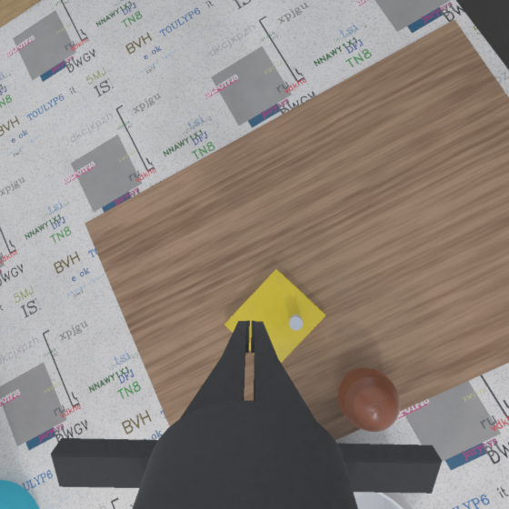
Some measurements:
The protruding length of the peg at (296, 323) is 15 millimetres.
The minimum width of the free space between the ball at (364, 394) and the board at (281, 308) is 40 millimetres.
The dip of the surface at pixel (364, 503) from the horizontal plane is 0 deg.
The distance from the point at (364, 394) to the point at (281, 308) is 85 millimetres.
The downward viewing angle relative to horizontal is 81 deg.
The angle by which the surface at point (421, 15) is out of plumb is 90 deg.
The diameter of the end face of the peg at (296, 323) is 10 millimetres.
